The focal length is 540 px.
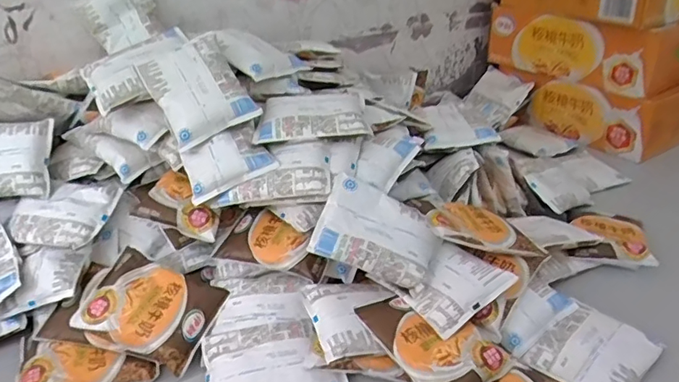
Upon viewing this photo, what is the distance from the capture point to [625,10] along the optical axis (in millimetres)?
780

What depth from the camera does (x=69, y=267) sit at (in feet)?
1.85

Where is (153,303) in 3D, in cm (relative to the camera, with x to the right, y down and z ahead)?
(-18.7, 11.3, 54.2)

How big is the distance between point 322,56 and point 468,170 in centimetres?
27.6

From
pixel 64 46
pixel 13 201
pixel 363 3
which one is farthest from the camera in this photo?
pixel 363 3

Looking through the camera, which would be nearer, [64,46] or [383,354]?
[383,354]

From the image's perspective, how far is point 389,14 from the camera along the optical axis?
94.1 cm

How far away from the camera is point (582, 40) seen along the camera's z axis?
0.87 m

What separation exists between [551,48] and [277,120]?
0.56 metres

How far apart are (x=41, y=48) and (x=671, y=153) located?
101.6 centimetres

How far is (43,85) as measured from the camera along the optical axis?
0.64 metres

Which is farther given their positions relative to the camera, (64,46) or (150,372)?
(64,46)

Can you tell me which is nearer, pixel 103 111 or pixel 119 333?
pixel 119 333

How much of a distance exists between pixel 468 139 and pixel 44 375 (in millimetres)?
527

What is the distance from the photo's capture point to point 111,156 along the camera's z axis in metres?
0.64

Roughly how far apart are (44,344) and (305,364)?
0.865 feet

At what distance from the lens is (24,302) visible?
557 mm

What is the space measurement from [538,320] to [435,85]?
60.5 centimetres

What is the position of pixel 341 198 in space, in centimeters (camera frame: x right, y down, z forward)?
(0.2, 0.8, 55.0)

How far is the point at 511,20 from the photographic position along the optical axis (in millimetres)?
963

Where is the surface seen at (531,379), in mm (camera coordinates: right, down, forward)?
(168, 165, 471)

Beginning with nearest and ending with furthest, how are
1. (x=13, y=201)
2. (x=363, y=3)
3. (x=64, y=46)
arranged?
(x=13, y=201) → (x=64, y=46) → (x=363, y=3)

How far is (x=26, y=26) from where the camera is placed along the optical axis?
0.68 metres
